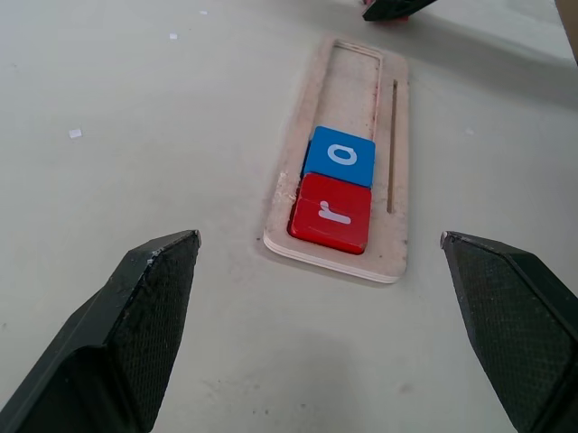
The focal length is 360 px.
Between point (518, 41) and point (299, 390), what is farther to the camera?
point (518, 41)

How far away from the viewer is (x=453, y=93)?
23.3 cm

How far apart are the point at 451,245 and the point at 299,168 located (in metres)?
0.084

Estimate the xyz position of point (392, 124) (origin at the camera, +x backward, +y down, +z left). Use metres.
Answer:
(-0.199, -0.053, -0.058)

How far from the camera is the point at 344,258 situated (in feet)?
0.473

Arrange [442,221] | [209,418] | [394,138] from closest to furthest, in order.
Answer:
[209,418], [442,221], [394,138]

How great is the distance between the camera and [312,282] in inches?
5.60

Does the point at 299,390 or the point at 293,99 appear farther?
the point at 293,99

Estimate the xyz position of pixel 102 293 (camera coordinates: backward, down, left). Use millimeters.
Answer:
(-65, 14, 34)

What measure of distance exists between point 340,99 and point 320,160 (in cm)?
6.0

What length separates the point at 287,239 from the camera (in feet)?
0.474

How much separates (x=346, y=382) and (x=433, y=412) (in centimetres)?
3.1

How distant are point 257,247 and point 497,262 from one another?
3.59 inches

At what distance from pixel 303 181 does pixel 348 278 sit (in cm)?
4.5

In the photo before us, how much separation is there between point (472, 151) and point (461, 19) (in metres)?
0.164

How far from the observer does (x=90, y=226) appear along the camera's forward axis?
0.139 meters

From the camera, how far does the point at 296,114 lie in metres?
0.188

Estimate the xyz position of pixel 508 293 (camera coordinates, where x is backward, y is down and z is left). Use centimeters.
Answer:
(-7.2, 1.6, -4.5)

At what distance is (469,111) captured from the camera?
226 mm

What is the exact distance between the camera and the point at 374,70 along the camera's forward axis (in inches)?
8.90

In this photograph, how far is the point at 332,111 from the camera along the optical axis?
19.8 centimetres

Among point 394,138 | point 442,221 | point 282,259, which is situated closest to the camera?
point 282,259

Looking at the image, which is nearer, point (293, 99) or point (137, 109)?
point (137, 109)
